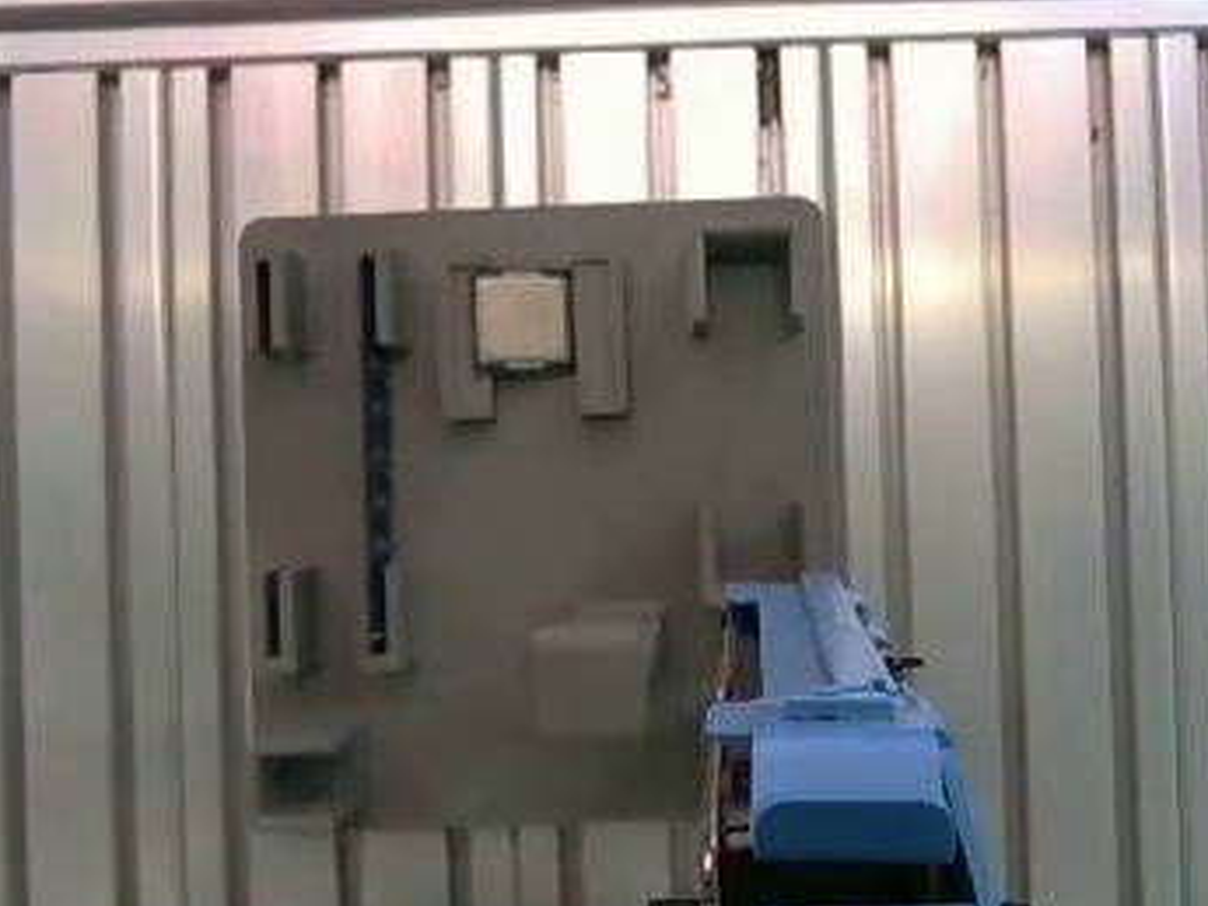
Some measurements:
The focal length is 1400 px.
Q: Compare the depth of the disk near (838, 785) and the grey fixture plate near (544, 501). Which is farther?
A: grey fixture plate
